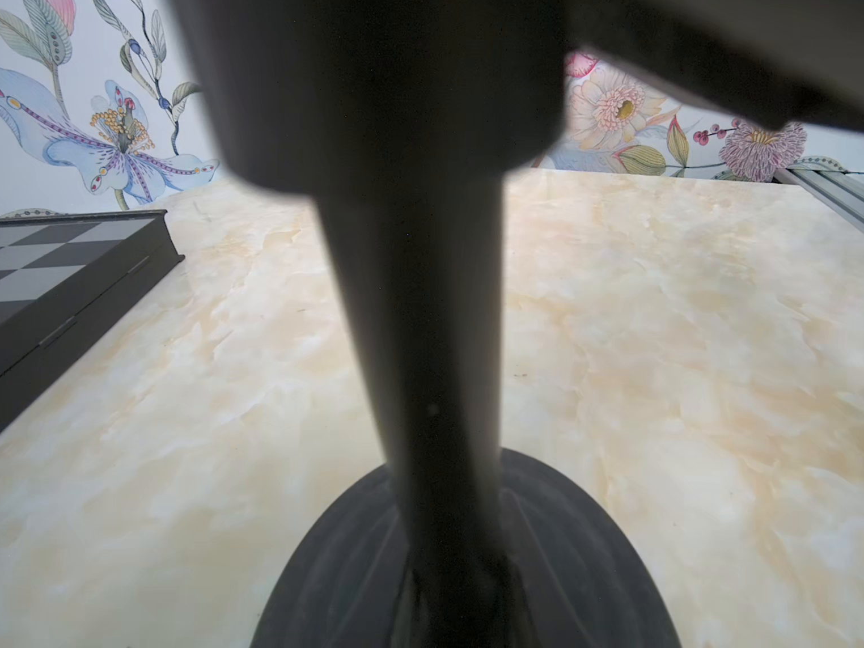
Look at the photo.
The lateral move that lines the hand up with the chessboard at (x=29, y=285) is 0.230 m left.
Along the tool axis, the chessboard sits beyond the tool tip by 0.123 m.
